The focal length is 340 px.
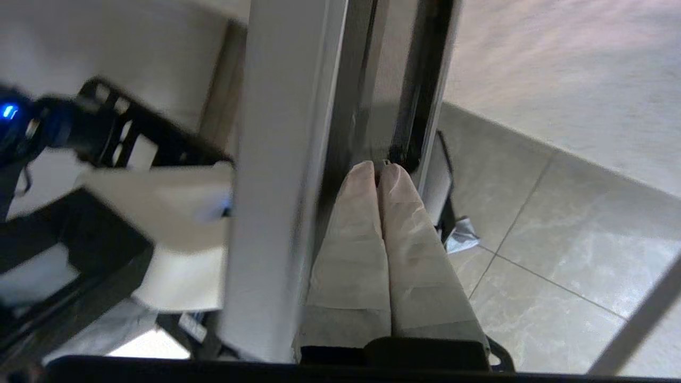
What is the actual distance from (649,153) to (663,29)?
9.9 centimetres

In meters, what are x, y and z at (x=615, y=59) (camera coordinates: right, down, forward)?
(0.229, -0.112, 0.287)

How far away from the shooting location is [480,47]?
0.32 meters

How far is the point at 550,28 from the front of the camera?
0.977ft

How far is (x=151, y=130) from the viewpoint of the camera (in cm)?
48.8

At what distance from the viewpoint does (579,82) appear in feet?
0.98

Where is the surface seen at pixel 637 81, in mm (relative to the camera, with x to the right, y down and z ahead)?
(246, -93, 285)

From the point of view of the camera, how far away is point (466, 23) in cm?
32.2

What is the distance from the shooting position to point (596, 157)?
11.98 inches

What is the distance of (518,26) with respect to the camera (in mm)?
305

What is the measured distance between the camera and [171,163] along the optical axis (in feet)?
1.59

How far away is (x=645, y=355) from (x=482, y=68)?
31.4cm

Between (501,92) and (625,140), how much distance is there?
110 mm

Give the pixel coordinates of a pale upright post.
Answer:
[277,159]

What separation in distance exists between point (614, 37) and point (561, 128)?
3.17 inches
